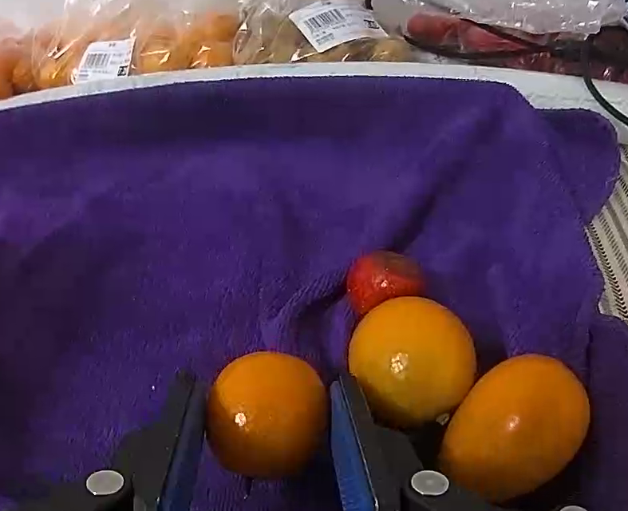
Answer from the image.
- Depth check: which is nearer the camera, the purple towel at pixel (217, 199) or pixel (26, 470)? Format: JSON
- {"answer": "pixel (26, 470)"}
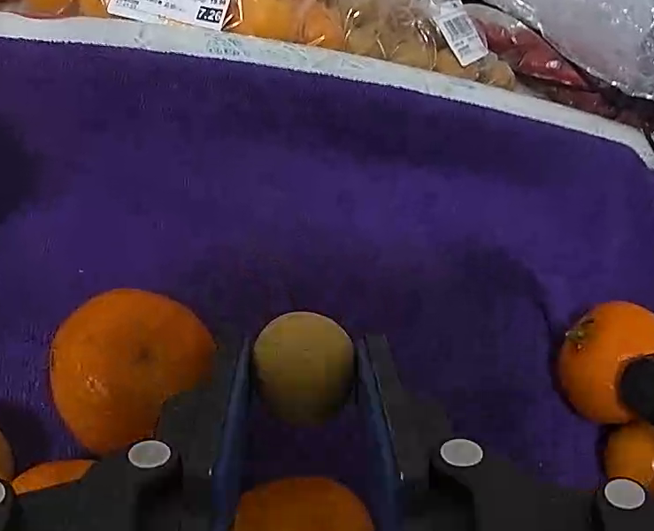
- Depth check: which is nearer the camera, the small round yellow-green fruit at pixel (301, 366) or the purple towel at pixel (311, 174)? Format: JSON
- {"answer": "small round yellow-green fruit"}
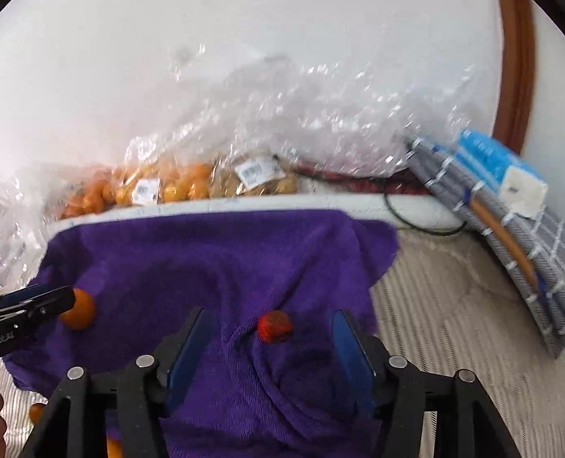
- Depth check: which is nearer the camera, the small red strawberry-like fruit at pixel (274, 327) or pixel (204, 219)? Format: JSON
- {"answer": "small red strawberry-like fruit at pixel (274, 327)"}
